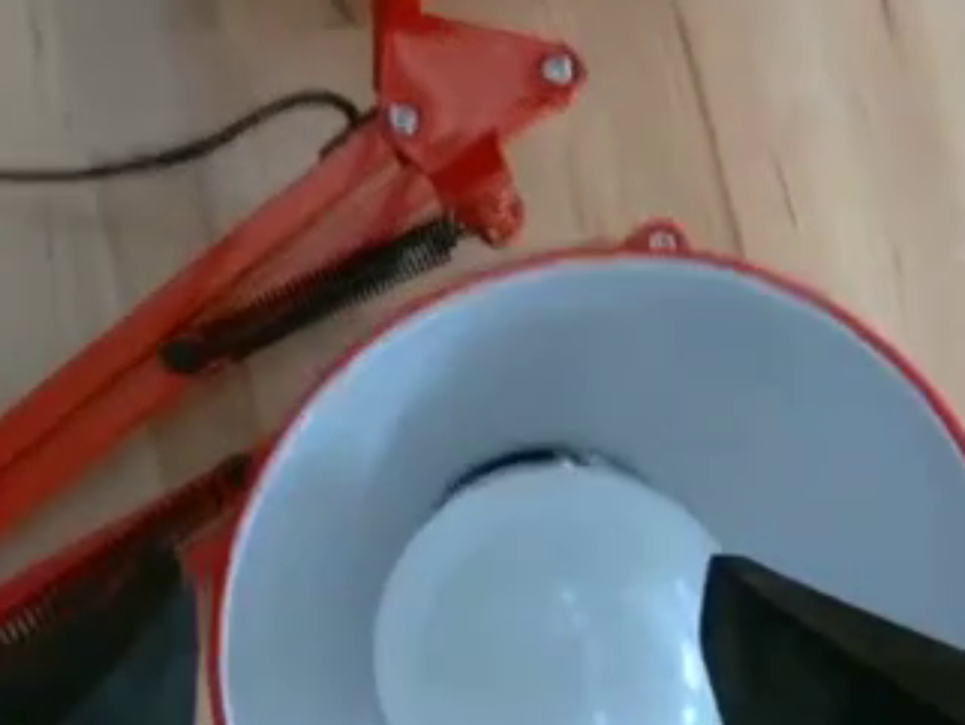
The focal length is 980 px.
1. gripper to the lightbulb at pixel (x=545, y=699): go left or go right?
Right
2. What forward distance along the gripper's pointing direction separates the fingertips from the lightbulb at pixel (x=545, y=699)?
0.030 meters
